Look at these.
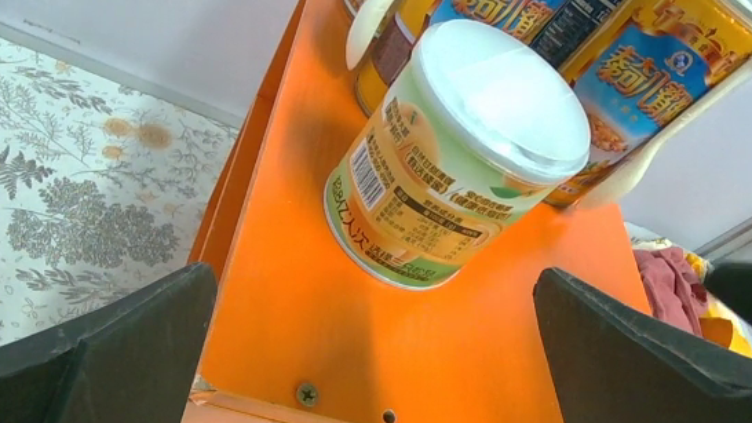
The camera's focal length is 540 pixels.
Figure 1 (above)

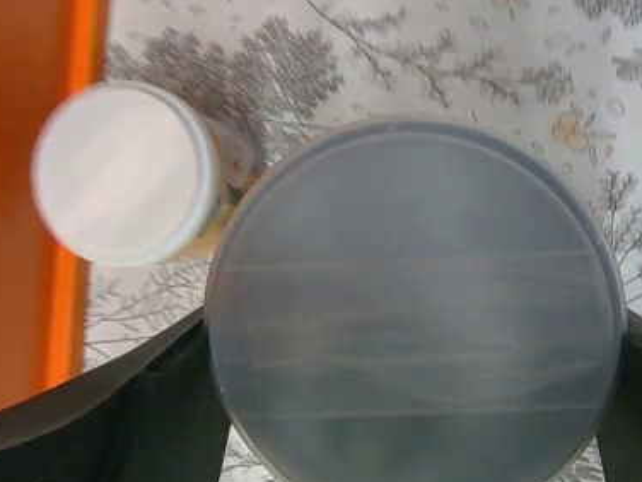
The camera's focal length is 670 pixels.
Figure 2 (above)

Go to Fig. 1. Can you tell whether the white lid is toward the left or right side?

Right

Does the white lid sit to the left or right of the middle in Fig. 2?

Left

